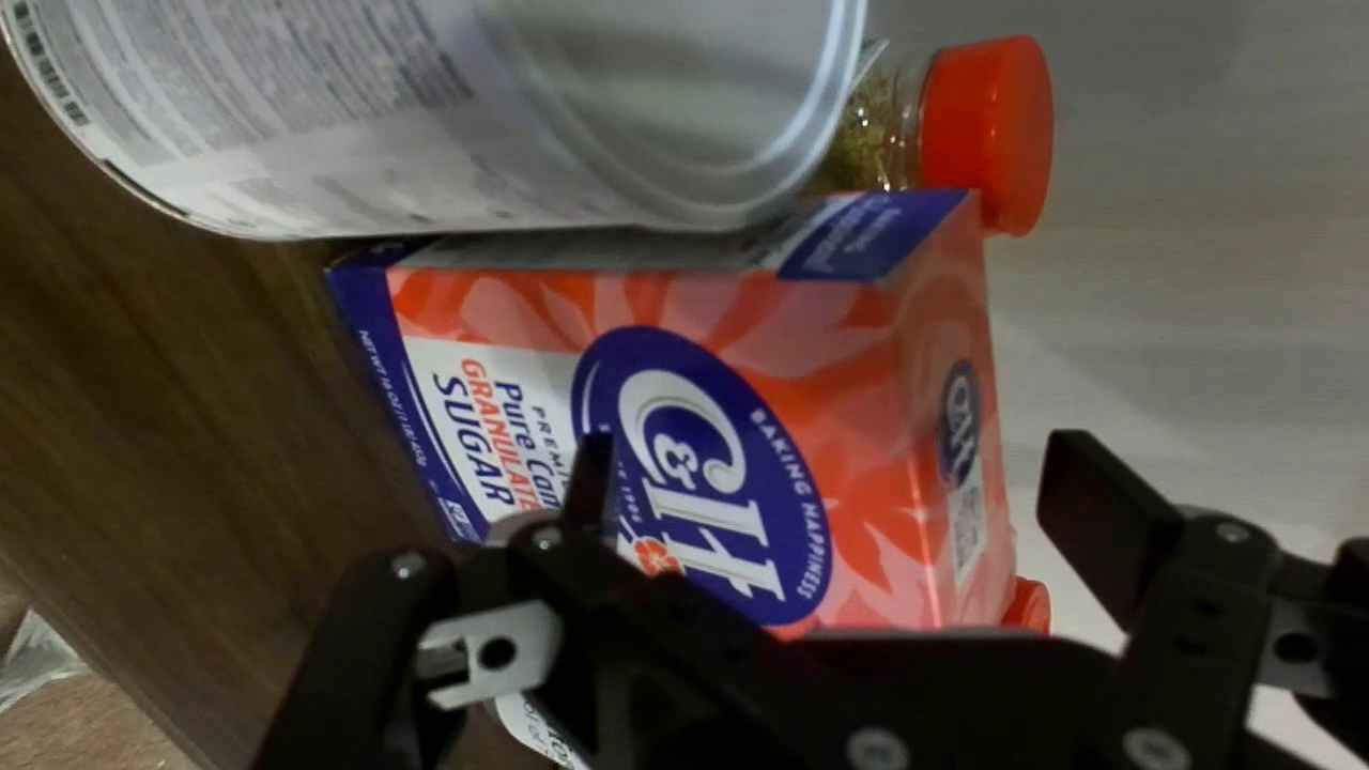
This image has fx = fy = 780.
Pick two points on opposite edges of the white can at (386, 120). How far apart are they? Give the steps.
Actual span ~ 16.3 cm
Endpoints: (54, 120), (839, 120)
Apparent span = 839 - 54 = 785 px
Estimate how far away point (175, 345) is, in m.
0.191
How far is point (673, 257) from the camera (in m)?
0.142
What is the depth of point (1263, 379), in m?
0.402
